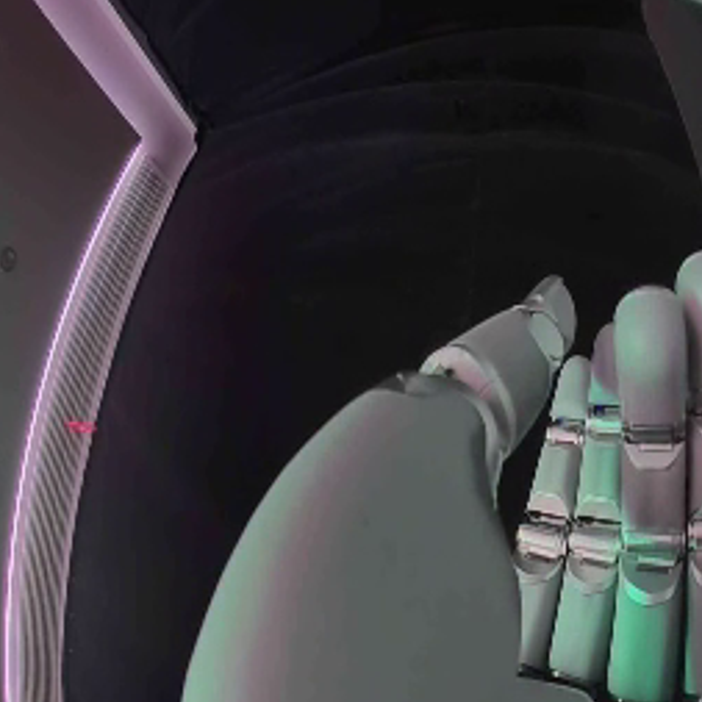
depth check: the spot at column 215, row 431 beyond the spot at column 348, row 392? Yes
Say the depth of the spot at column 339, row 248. The distance from the camera to the spot at column 339, row 248 is 87.1cm.
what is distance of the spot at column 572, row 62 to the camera Looking through the camera, the spot at column 572, row 62 is about 78.3cm away.
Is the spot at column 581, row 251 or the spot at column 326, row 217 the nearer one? In the depth comparison of the spot at column 581, row 251 and the spot at column 326, row 217, the closer one is the spot at column 581, row 251.
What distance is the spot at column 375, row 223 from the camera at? The z-distance from the camera to the spot at column 375, row 223 is 84.6cm.
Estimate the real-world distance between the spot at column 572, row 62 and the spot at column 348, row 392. The spot at column 572, row 62 and the spot at column 348, row 392 are 86.5cm apart.
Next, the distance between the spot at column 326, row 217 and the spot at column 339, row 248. Going straight from the spot at column 326, row 217 to the spot at column 339, row 248 covers 10.6cm.
